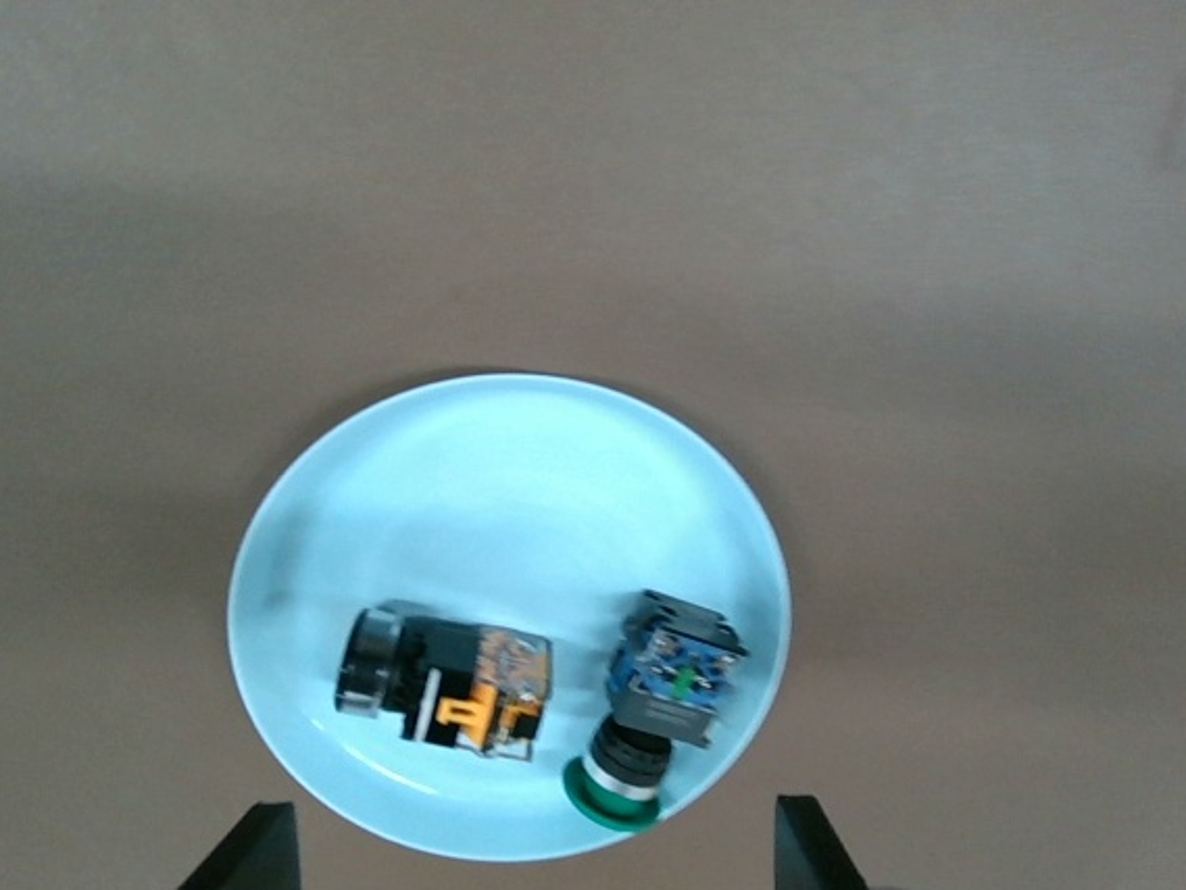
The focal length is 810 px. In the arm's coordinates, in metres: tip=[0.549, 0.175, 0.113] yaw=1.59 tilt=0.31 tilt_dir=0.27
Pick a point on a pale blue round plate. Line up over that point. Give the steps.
Pale blue round plate: at (517, 501)
Where the gripper would land: (532, 556)
Offset right in the picture ≈ -0.004 m
Offset up in the picture ≈ 0.021 m
Picture right, in the arm's axes = (cos(yaw), sin(yaw)) = (cos(1.59), sin(1.59)) = (-0.019, 1.000)
Picture up, in the arm's axes = (-sin(yaw), cos(yaw)) = (-1.000, -0.019)
Move = offset right · picture right + offset up · picture up = -0.004 · (-0.019, 1.000) + 0.021 · (-1.000, -0.019) = (-0.021, -0.004) m
New position = tip + move = (0.549, 0.175) + (-0.021, -0.004) = (0.528, 0.171) m
Length of the move = √((-0.021)² + (-0.004)²) = 0.021 m
Lined up before the move (within 0.02 m)? 0.021 ≥ 0.02, so no
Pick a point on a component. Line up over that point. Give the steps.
Component: at (467, 686)
Where the gripper would land: (532, 556)
Offset right in the picture ≈ -0.022 m
Offset up in the picture ≈ -0.027 m
Picture right, in the arm's axes = (cos(yaw), sin(yaw)) = (cos(1.59), sin(1.59)) = (-0.019, 1.000)
Picture up, in the arm's axes = (-sin(yaw), cos(yaw)) = (-1.000, -0.019)
Move = offset right · picture right + offset up · picture up = -0.022 · (-0.019, 1.000) + (-0.027) · (-1.000, -0.019) = (0.027, -0.021) m
New position = tip + move = (0.549, 0.175) + (0.027, -0.021) = (0.576, 0.154) m
Length of the move = √(0.027² + (-0.021)²) = 0.034 m
Lined up before the move (within 0.02 m)? 0.034 ≥ 0.02, so no
